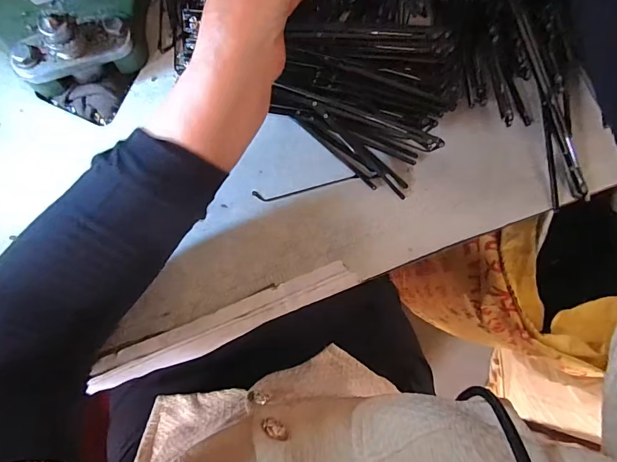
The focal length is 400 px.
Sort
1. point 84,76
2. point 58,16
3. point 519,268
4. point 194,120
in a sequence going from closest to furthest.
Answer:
point 194,120
point 58,16
point 84,76
point 519,268

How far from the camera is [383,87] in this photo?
29.8cm

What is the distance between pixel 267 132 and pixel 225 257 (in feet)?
0.33

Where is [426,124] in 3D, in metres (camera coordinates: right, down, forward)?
(0.088, -0.080, 0.304)

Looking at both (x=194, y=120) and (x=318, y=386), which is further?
(x=318, y=386)

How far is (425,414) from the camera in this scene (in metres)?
0.23

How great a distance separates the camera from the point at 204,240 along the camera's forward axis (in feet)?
0.97

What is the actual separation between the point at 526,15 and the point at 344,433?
0.33 m

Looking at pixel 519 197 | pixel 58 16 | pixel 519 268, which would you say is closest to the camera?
pixel 58 16

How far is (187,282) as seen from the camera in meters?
0.29

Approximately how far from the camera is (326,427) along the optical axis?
262 millimetres

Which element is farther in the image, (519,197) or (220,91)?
(519,197)

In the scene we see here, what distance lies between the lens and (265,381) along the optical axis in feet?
1.20

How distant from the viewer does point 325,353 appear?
1.340 feet

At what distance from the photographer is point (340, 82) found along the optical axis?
292 mm

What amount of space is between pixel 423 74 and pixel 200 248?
0.21 meters

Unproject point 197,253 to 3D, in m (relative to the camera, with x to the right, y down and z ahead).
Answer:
(-0.082, 0.016, 0.294)

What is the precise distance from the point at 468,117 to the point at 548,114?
0.201 ft

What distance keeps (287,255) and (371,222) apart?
0.07m

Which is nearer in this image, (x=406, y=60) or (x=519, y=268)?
(x=406, y=60)

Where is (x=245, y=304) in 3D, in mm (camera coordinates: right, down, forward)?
(-46, 54, 292)

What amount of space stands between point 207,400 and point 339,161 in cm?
25.1

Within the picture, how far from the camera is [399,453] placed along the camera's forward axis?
21.6 cm
